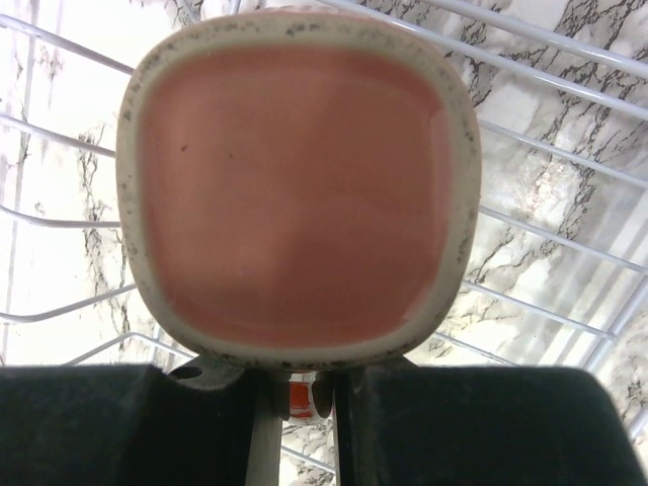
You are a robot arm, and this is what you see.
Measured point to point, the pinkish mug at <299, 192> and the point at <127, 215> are 3.3 centimeters apart.
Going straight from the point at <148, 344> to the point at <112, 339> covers 2.4 centimeters.
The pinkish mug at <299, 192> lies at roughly 7.4 centimeters from the camera.
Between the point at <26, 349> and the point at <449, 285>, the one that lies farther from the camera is the point at <26, 349>.
